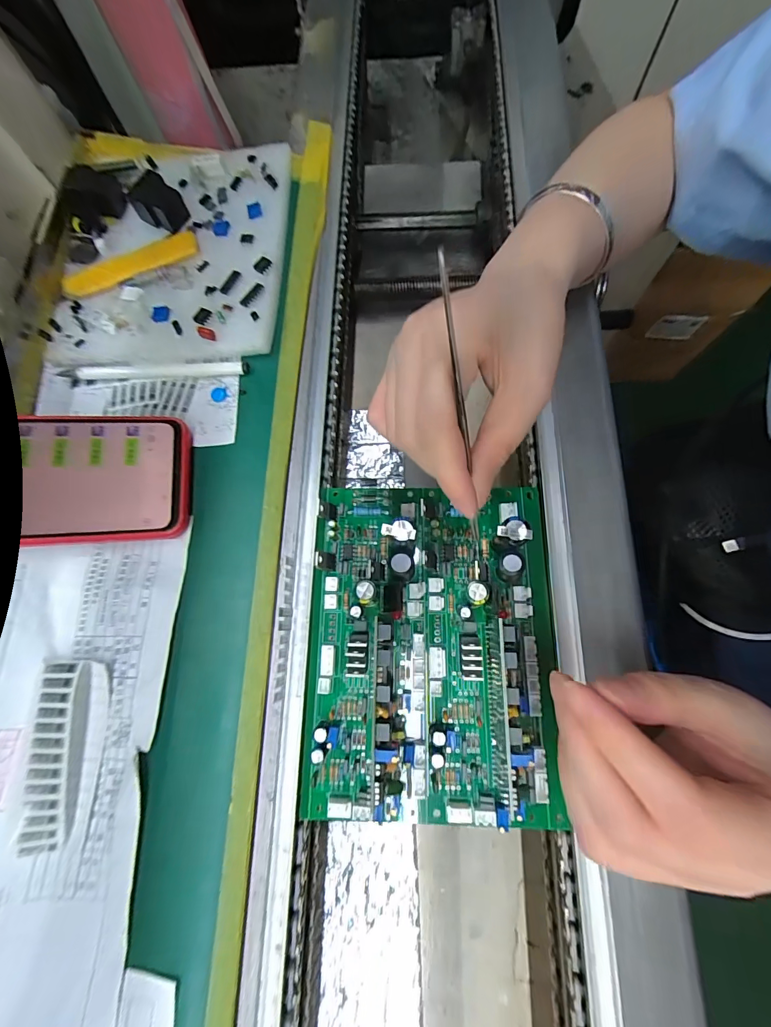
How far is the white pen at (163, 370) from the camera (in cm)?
27.1
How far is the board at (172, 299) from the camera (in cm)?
28.8
